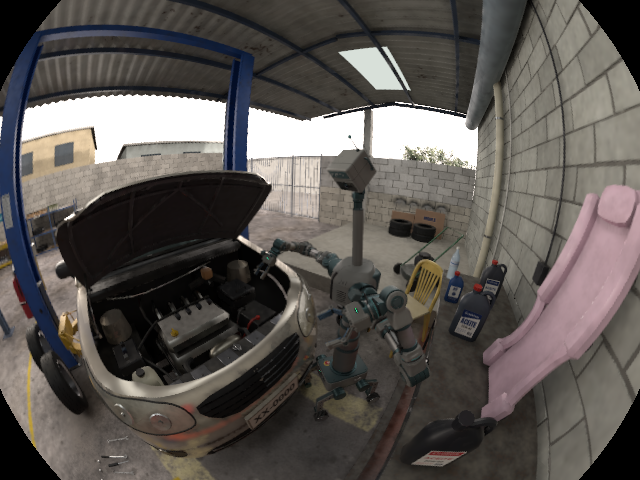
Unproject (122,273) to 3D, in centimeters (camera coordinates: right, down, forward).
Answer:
(-144.0, 24.4, 106.3)

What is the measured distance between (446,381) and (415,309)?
1.312m

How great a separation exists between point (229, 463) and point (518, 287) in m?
2.376

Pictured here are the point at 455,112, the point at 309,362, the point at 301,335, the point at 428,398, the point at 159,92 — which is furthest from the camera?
the point at 455,112

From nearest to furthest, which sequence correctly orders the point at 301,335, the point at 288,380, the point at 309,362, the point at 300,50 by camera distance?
the point at 288,380, the point at 301,335, the point at 309,362, the point at 300,50

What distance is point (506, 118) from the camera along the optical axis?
1515 mm

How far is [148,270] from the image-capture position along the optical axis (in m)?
1.138

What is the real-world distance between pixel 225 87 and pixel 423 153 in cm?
753.8

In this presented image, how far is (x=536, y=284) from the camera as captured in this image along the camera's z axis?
746 mm

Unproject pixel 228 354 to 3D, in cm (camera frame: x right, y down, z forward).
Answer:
(-46.0, 57.6, 89.5)

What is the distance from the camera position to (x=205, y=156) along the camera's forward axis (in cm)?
829.0

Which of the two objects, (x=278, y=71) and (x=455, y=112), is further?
(x=455, y=112)

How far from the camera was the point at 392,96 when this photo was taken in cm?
426.2

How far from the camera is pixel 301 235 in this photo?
546.0cm

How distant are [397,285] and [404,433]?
93.26 inches

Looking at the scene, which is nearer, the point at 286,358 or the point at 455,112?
the point at 286,358

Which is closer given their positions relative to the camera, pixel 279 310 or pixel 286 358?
pixel 286 358

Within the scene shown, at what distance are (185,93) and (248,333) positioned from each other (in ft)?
14.151

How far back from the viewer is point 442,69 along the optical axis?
2.203 meters

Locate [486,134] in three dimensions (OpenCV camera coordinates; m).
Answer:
(3.047, -1.931, 2.709)

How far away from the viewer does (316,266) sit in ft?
10.515

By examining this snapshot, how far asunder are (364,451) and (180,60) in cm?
482.6

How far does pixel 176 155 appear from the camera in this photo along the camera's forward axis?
7.080 metres
